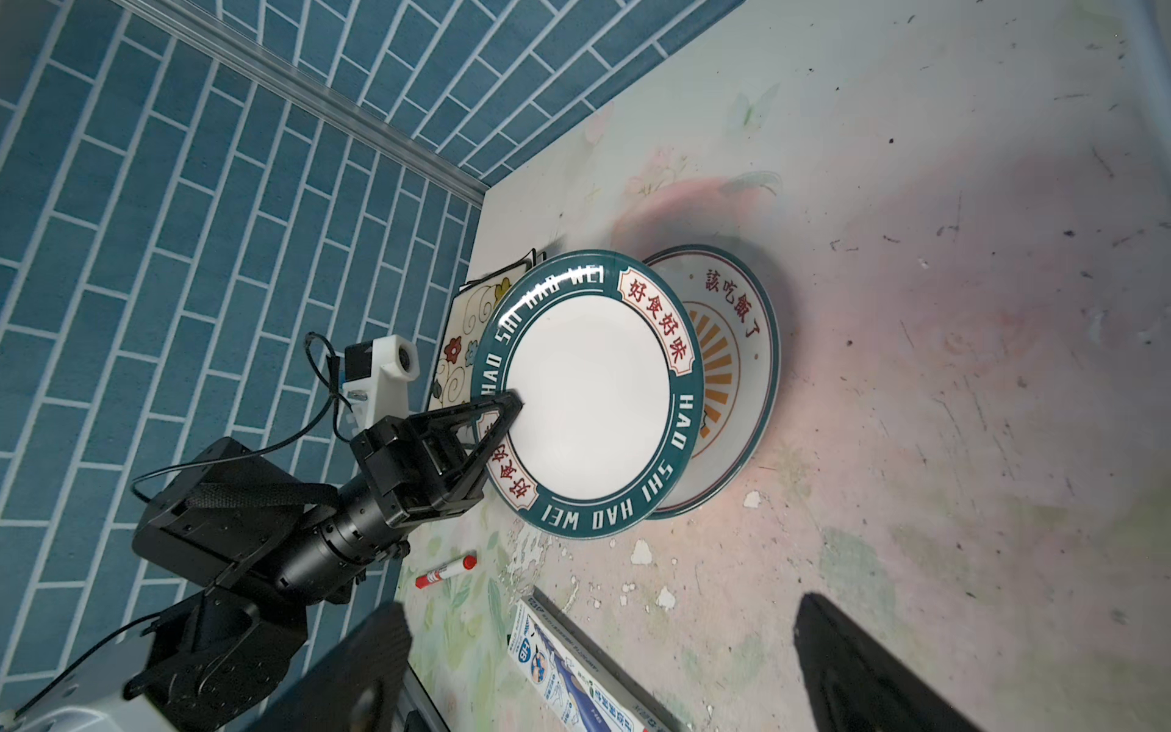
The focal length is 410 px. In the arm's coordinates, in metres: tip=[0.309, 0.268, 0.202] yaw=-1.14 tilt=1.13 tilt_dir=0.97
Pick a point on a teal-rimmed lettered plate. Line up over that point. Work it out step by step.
Teal-rimmed lettered plate: pixel (587, 341)
Spot straight below the gripper: (866, 595)
Offset right in the image ≈ -0.104 m
Offset up in the image ≈ 0.146 m
Image right, in the arm's axes = (cos(yaw), sin(yaw)) = (cos(-1.14), sin(-1.14)) = (0.418, -0.909)
Image up, in the arm's axes = (-sin(yaw), cos(yaw)) = (0.909, 0.418)
Move = offset right · image right + offset up · image up = -0.104 · (0.418, -0.909) + 0.146 · (0.909, 0.418) = (0.089, 0.156) m
Target = tip + move = (0.309, 0.268) + (0.089, 0.156) = (0.398, 0.424) m
Length of the move = √(0.089² + 0.156²) = 0.180 m
Lined up to begin with (within 0.02 m)? 0.180 ≥ 0.02, so no
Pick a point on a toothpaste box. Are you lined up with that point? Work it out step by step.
Toothpaste box: pixel (579, 690)
Spot straight below the gripper: (866, 595)
Offset right in the image ≈ -0.210 m
Offset up in the image ≈ -0.064 m
Image right, in the arm's axes = (cos(yaw), sin(yaw)) = (cos(-1.14), sin(-1.14)) = (0.418, -0.909)
Image up, in the arm's axes = (-sin(yaw), cos(yaw)) = (0.909, 0.418)
Move = offset right · image right + offset up · image up = -0.210 · (0.418, -0.909) + (-0.064) · (0.909, 0.418) = (-0.146, 0.164) m
Target = tip + move = (0.309, 0.268) + (-0.146, 0.164) = (0.163, 0.432) m
Length of the move = √((-0.146)² + 0.164²) = 0.220 m
Lined up (within 0.02 m)? 0.220 ≥ 0.02, so no
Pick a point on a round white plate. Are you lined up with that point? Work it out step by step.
Round white plate: pixel (709, 278)
Spot straight below the gripper: (866, 595)
Offset right in the image ≈ -0.056 m
Offset up in the image ≈ 0.213 m
Image right, in the arm's axes = (cos(yaw), sin(yaw)) = (cos(-1.14), sin(-1.14)) = (0.418, -0.909)
Image up, in the arm's axes = (-sin(yaw), cos(yaw)) = (0.909, 0.418)
Move = offset right · image right + offset up · image up = -0.056 · (0.418, -0.909) + 0.213 · (0.909, 0.418) = (0.170, 0.140) m
Target = tip + move = (0.309, 0.268) + (0.170, 0.140) = (0.479, 0.408) m
Length of the move = √(0.170² + 0.140²) = 0.220 m
Lined up (within 0.02 m)? 0.220 ≥ 0.02, so no
